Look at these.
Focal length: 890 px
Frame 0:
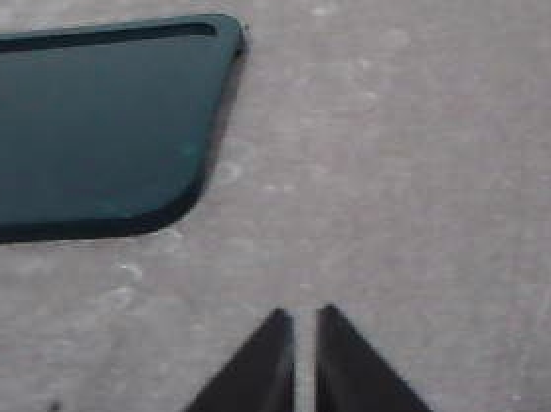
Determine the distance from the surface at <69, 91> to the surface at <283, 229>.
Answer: 15.3 cm.
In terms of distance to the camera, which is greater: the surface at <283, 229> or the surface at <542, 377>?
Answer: The surface at <283, 229>.
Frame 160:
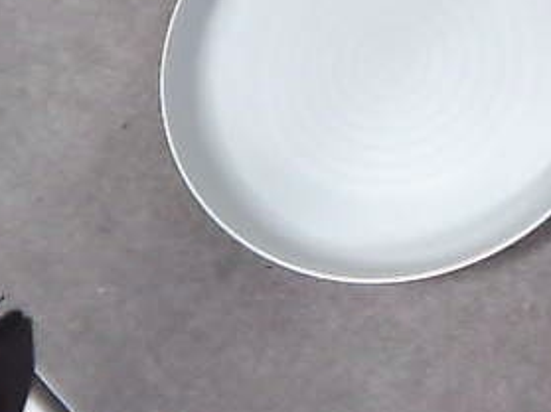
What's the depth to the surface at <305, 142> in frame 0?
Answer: 36.4 cm.
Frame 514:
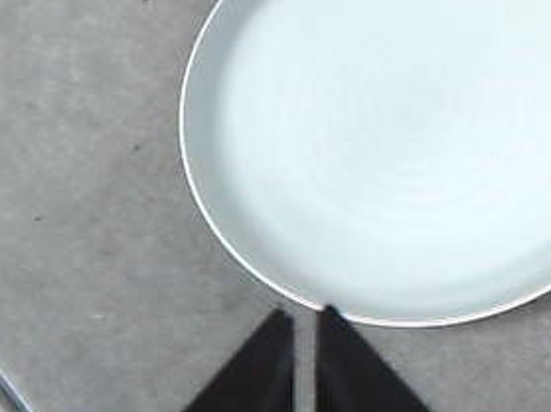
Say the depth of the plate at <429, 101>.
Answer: 34.4 cm.
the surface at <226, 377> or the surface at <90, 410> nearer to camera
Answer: The surface at <226, 377>.
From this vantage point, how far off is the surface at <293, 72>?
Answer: 36.4 cm.
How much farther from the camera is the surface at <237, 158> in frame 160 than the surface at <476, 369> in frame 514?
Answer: 5.2 cm.
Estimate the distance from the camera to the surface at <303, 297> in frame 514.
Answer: 31.9 cm.
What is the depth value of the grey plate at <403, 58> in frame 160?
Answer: 34.8 cm.
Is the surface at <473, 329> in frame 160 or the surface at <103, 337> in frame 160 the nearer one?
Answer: The surface at <473, 329> in frame 160.
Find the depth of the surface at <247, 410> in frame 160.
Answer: 33.8 cm.
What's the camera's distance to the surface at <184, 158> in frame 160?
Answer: 35.4 cm.
